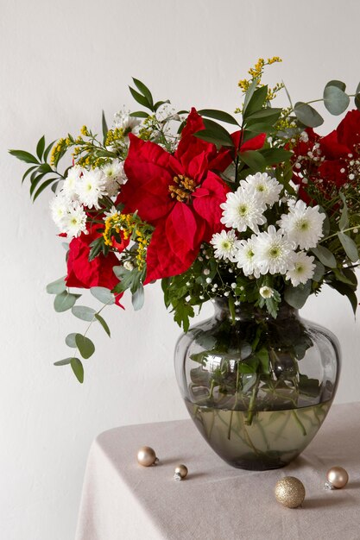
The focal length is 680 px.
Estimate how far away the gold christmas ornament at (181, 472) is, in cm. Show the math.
Opposite edges: (181, 463), (181, 480)
Actual span ≈ 2.2 cm
Span in pixels = 480 - 463 = 17 px
Distance = focal length × actual span / span in pixels = 680 × 2.2 / 17 = 88.0 cm
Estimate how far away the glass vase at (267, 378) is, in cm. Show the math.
Opposite edges: (284, 308), (282, 466)
Actual span ≈ 20.0 cm
Span in pixels = √((284 - 282)² + (466 - 308)²) = 158 px
Distance = focal length × actual span / span in pixels = 680 × 20.0 / 158 = 86.1 cm
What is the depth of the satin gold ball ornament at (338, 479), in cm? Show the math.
Opposite edges: (337, 466), (337, 489)
Actual span ≈ 2.9 cm
Span in pixels = 489 - 466 = 23 px
Distance = focal length × actual span / span in pixels = 680 × 2.9 / 23 = 85.7 cm
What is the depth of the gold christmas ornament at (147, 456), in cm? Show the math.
Opposite edges: (137, 458), (158, 458)
Actual span ≈ 3.1 cm
Span in pixels = 158 - 137 = 21 px
Distance = focal length × actual span / span in pixels = 680 × 3.1 / 21 = 100.4 cm
